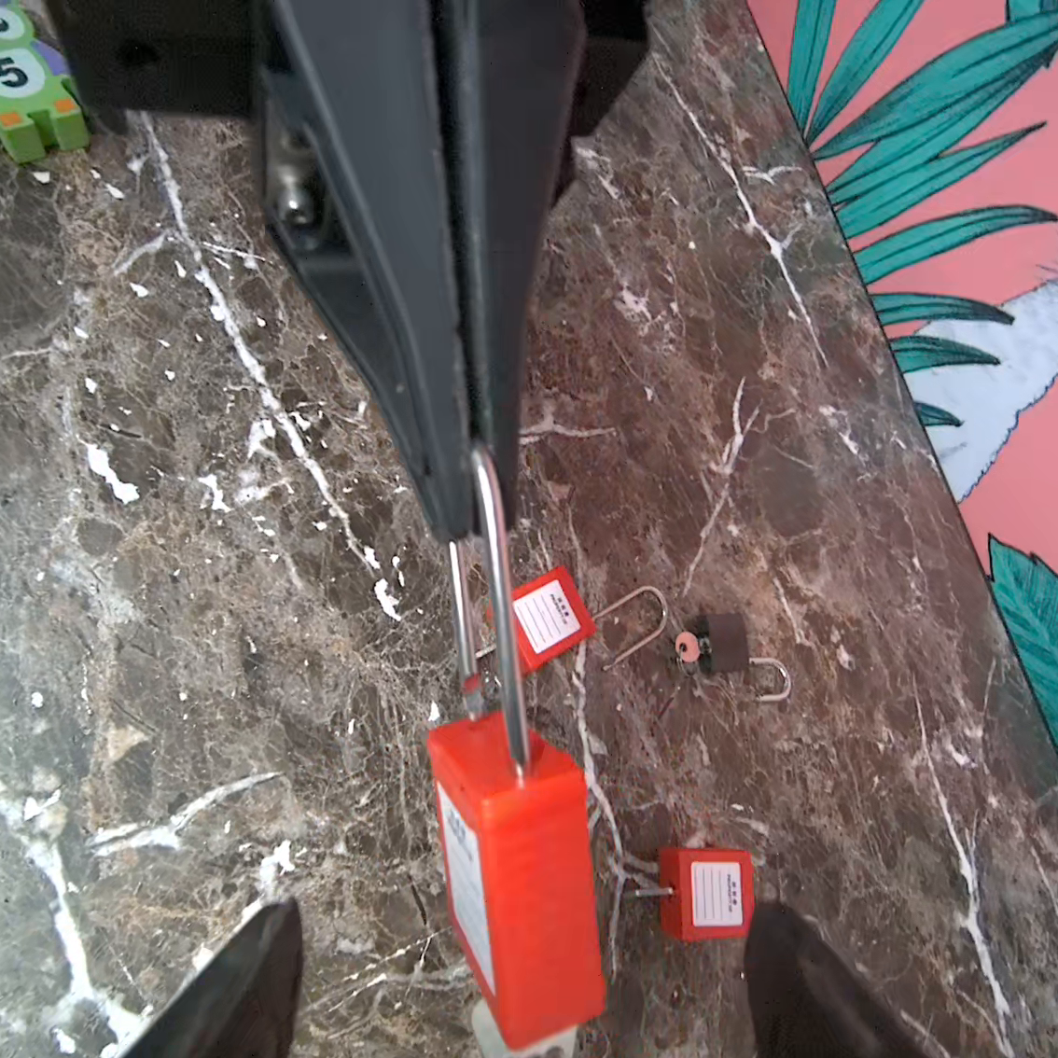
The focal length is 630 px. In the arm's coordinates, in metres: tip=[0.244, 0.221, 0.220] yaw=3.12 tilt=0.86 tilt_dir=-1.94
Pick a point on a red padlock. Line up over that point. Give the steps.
Red padlock: pixel (523, 874)
Going straight down, the gripper lands at: (479, 920)
Offset right in the image: about 0.007 m
Offset up in the image: about 0.007 m
Image right, in the arm's axes = (cos(yaw), sin(yaw)) = (cos(3.12), sin(3.12)) = (-1.000, 0.022)
Image up, in the arm's axes = (-sin(yaw), cos(yaw)) = (-0.022, -1.000)
Move = offset right * image right + offset up * image up = 0.007 * (-1.000, 0.022) + 0.007 * (-0.022, -1.000) = (-0.007, -0.007) m
New position = tip + move = (0.244, 0.221) + (-0.007, -0.007) = (0.237, 0.214) m
Distance to move = sqrt((-0.007)^2 + (-0.007)^2) = 0.010 m
Lined up to begin with (within 0.02 m)? 0.010 < 0.02, so yes
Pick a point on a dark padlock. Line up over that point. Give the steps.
Dark padlock: pixel (724, 646)
Going straight down, the gripper lands at: (479, 920)
Offset right in the image: about 0.215 m
Offset up in the image: about 0.100 m
Image right, in the arm's axes = (cos(yaw), sin(yaw)) = (cos(3.12), sin(3.12)) = (-1.000, 0.022)
Image up, in the arm's axes = (-sin(yaw), cos(yaw)) = (-0.022, -1.000)
Move = offset right * image right + offset up * image up = 0.215 * (-1.000, 0.022) + 0.100 * (-0.022, -1.000) = (-0.217, -0.095) m
New position = tip + move = (0.244, 0.221) + (-0.217, -0.095) = (0.027, 0.126) m
Distance to move = sqrt((-0.217)^2 + (-0.095)^2) = 0.237 m
Lined up to begin with (within 0.02 m)? 0.237 >= 0.02, so no
